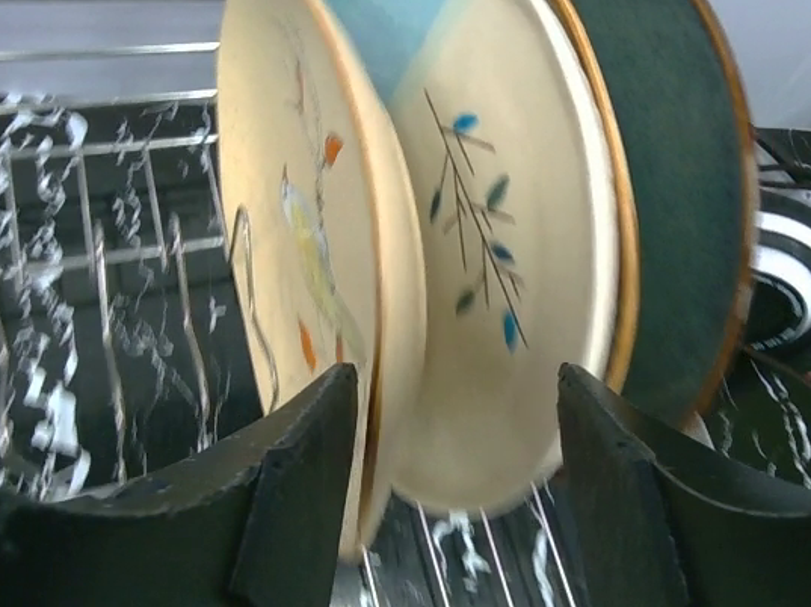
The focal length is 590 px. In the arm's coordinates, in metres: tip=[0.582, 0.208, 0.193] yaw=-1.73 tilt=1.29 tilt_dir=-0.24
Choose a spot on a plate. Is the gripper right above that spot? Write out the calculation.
Plate: pixel (490, 103)
Spot straight below the gripper: (376, 470)
Gap right in the image ≈ 0.006 m
Gap up in the image ≈ 0.076 m
Image right, in the arm's axes = (cos(yaw), sin(yaw)) = (cos(-1.73), sin(-1.73)) = (-0.159, -0.987)
Image up, in the arm's axes = (-sin(yaw), cos(yaw)) = (0.987, -0.159)
Move = gap right × image right + gap up × image up = 0.006 × (-0.159, -0.987) + 0.076 × (0.987, -0.159) = (0.074, -0.018) m
Target = tip + move = (0.582, 0.208) + (0.074, -0.018) = (0.656, 0.190) m
Distance to move = √(0.074² + (-0.018)²) = 0.076 m
Lined up (within 0.02 m)? 0.076 ≥ 0.02, so no
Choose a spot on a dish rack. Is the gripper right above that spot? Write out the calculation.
Dish rack: pixel (100, 213)
Spot straight below the gripper: (376, 470)
Gap right in the image ≈ -0.153 m
Gap up in the image ≈ 0.125 m
Image right, in the arm's axes = (cos(yaw), sin(yaw)) = (cos(-1.73), sin(-1.73)) = (-0.159, -0.987)
Image up, in the arm's axes = (-sin(yaw), cos(yaw)) = (0.987, -0.159)
Move = gap right × image right + gap up × image up = -0.153 × (-0.159, -0.987) + 0.125 × (0.987, -0.159) = (0.148, 0.131) m
Target = tip + move = (0.582, 0.208) + (0.148, 0.131) = (0.730, 0.339) m
Distance to move = √(0.148² + 0.131²) = 0.198 m
Lined up (within 0.02 m)? 0.198 ≥ 0.02, so no
